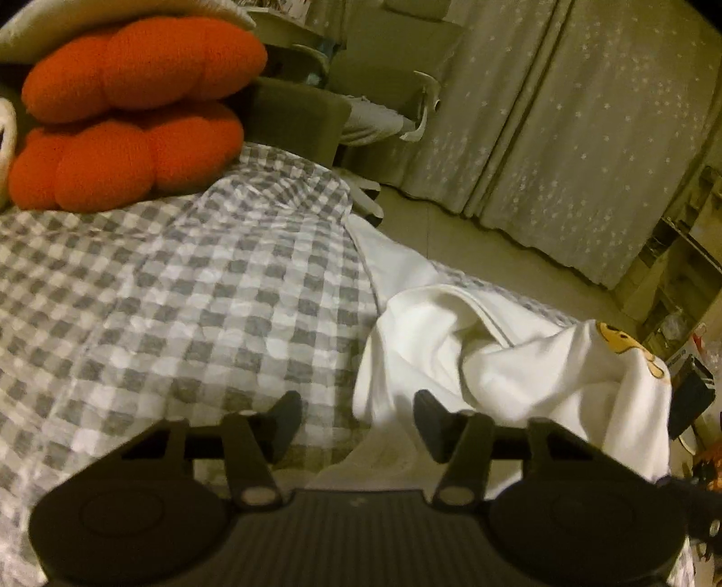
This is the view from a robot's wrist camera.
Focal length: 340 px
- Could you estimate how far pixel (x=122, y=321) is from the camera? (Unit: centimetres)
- Around 19.4 cm.
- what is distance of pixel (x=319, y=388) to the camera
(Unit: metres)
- Around 0.211 m.
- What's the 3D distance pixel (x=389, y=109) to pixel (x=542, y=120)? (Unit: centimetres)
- Around 83.6 cm.
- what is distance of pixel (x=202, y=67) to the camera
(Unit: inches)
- Around 10.5 in.
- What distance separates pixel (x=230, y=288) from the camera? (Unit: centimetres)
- Around 24.2 cm.
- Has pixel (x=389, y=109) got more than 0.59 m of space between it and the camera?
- Yes.
